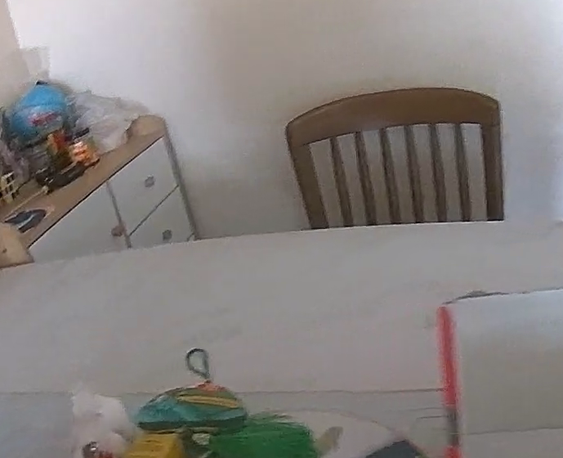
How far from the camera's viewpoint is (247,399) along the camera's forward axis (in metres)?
0.485

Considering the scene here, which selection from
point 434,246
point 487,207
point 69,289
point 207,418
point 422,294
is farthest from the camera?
point 487,207

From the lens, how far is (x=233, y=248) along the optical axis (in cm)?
76.1

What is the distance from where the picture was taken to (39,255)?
3.207ft

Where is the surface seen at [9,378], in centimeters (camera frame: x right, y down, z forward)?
(-30.4, 15.0, 61.2)

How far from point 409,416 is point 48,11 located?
1.392 meters

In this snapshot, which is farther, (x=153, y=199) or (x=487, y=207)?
(x=153, y=199)

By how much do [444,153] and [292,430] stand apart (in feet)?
3.194

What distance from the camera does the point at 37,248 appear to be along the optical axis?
97.6 cm

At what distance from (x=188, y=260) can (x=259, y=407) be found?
32.6 cm

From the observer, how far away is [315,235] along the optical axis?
29.16 inches

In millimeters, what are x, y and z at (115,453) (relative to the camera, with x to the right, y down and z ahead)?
(-129, 164, 427)

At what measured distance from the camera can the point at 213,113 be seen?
4.715ft

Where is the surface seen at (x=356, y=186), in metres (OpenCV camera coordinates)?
(0.165, -0.095, 1.352)

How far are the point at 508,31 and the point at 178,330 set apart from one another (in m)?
0.974

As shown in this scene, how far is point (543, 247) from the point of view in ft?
1.965

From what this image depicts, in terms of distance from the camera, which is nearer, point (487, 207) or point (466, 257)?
point (466, 257)

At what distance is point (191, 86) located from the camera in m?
1.419

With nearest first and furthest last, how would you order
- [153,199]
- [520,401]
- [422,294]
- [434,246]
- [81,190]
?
[520,401] < [422,294] < [434,246] < [81,190] < [153,199]

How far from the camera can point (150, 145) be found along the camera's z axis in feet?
4.564

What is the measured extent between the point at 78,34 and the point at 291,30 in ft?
1.760

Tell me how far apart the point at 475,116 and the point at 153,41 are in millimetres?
752
